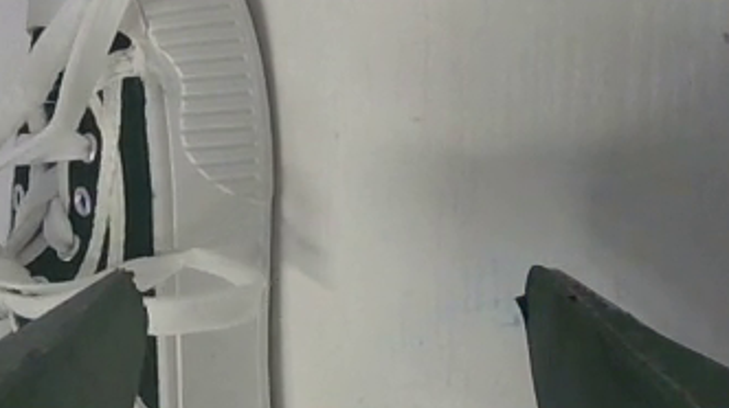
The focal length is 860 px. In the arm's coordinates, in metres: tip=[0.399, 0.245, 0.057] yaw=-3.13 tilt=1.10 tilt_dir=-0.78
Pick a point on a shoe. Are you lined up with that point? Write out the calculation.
Shoe: at (132, 123)
Where the gripper would land, going straight down: (507, 250)
Error right in the picture ≈ -0.097 m
Error up in the picture ≈ 0.020 m
Picture right, in the arm's axes = (cos(yaw), sin(yaw)) = (cos(-3.13), sin(-3.13)) = (-1.000, -0.012)
Picture up, in the arm's axes = (-sin(yaw), cos(yaw)) = (0.012, -1.000)
Move = error right × picture right + error up × picture up = -0.097 × (-1.000, -0.012) + 0.020 × (0.012, -1.000) = (0.097, -0.019) m
New position = tip + move = (0.399, 0.245) + (0.097, -0.019) = (0.496, 0.226) m
Distance to move = √(0.097² + (-0.019)²) = 0.099 m
Lined up (within 0.02 m)? 0.099 ≥ 0.02, so no
